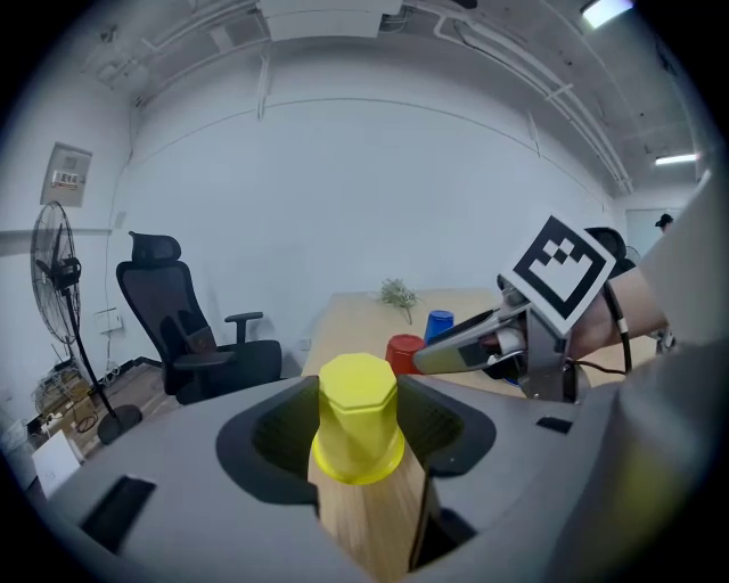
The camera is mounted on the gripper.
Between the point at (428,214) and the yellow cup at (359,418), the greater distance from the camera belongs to the point at (428,214).
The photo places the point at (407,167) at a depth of 38.4 in.
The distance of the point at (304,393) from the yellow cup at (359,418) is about 1.5 in.
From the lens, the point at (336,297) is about 32.6 in away.
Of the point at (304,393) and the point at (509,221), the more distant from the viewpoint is the point at (509,221).
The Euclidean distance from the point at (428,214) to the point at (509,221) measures 31.2 in.
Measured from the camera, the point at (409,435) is 3.5 in away.
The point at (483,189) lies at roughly 41.1 in from the camera.
